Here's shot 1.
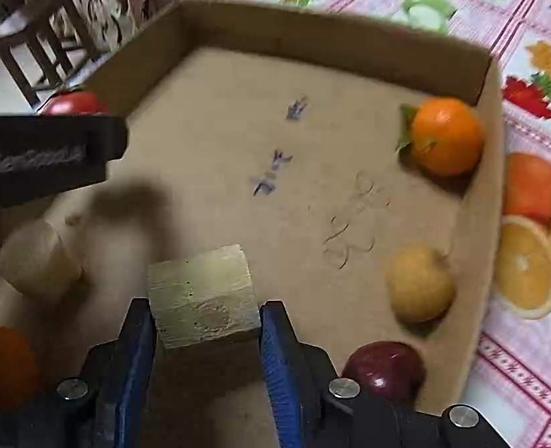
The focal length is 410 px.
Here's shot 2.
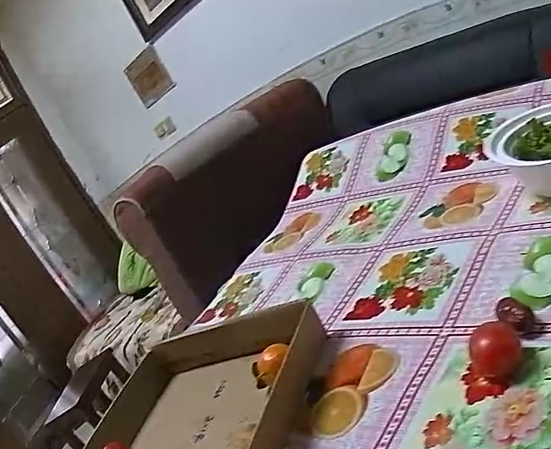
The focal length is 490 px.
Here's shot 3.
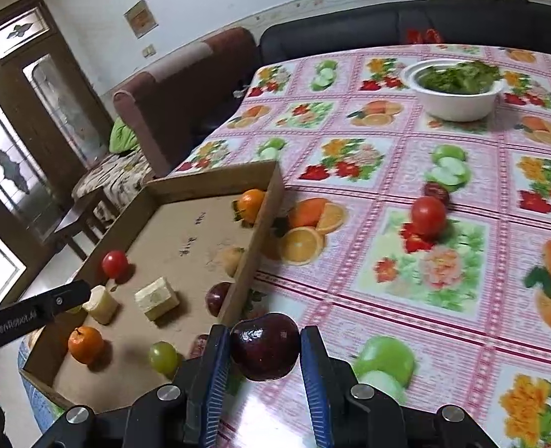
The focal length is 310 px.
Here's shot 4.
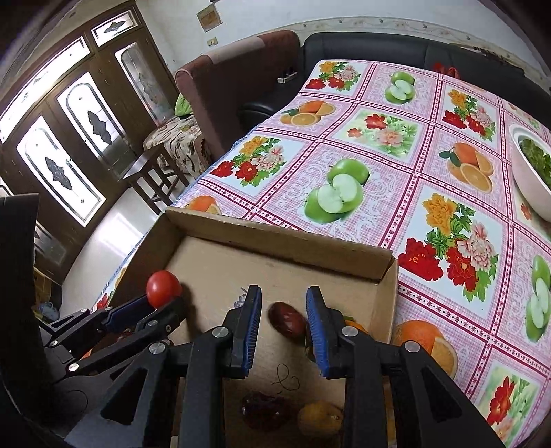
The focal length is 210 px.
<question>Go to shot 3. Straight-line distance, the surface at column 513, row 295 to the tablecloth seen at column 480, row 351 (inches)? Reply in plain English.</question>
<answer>Best guess: 2.0 inches.</answer>
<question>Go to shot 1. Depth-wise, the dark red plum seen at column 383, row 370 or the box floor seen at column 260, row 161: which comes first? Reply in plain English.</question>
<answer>That's the dark red plum.</answer>
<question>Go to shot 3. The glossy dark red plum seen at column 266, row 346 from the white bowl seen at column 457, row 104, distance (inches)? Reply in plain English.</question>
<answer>Roughly 13.9 inches.</answer>
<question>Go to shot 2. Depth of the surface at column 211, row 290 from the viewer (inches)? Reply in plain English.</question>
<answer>Maybe 63.9 inches.</answer>
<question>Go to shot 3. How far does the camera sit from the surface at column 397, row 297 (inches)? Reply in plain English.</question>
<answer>Maybe 8.0 inches.</answer>
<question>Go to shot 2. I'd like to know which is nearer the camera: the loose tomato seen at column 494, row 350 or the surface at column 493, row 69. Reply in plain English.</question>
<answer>The loose tomato seen at column 494, row 350 is nearer the lens.</answer>
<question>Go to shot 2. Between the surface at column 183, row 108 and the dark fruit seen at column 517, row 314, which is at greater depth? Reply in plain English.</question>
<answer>The surface at column 183, row 108, I'd say.</answer>
